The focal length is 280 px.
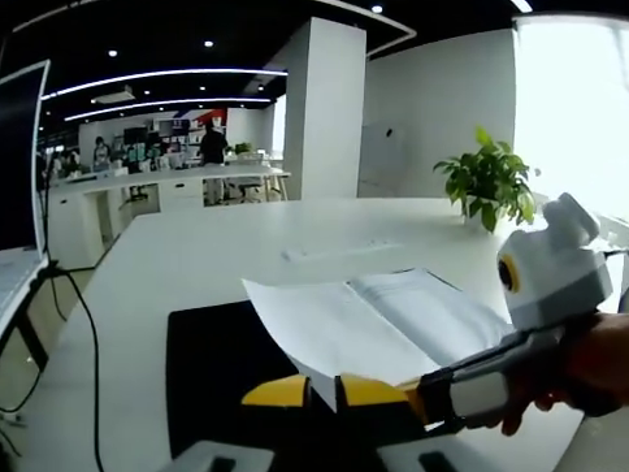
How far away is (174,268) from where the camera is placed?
0.513 metres

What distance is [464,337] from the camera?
1.026ft

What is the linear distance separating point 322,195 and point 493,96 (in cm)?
217.9

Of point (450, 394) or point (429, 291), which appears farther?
point (429, 291)

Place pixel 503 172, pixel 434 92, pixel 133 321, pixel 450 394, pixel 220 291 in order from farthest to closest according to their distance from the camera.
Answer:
pixel 434 92
pixel 503 172
pixel 220 291
pixel 133 321
pixel 450 394

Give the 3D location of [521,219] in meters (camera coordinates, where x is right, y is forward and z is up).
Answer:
(0.772, 0.809, 0.075)

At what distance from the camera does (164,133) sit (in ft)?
13.740

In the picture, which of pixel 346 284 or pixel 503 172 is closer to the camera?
pixel 346 284

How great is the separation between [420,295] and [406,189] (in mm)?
3107

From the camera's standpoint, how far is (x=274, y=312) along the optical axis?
1.251 feet

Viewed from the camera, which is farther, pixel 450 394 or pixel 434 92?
pixel 434 92

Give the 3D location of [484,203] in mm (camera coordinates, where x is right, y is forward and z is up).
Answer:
(560, 780, 115)

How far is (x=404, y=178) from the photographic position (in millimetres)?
3286

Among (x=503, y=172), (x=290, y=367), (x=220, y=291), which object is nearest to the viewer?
(x=290, y=367)

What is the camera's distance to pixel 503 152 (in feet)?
2.597

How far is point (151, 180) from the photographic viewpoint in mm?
2064

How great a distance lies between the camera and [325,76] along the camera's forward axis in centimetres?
263.1

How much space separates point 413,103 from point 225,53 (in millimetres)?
3366

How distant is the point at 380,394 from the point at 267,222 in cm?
78.5

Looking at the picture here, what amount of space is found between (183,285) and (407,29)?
11.957 feet

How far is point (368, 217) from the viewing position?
0.952 metres

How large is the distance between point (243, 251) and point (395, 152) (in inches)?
121.78

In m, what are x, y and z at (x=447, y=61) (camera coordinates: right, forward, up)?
(1.530, 2.457, 2.075)
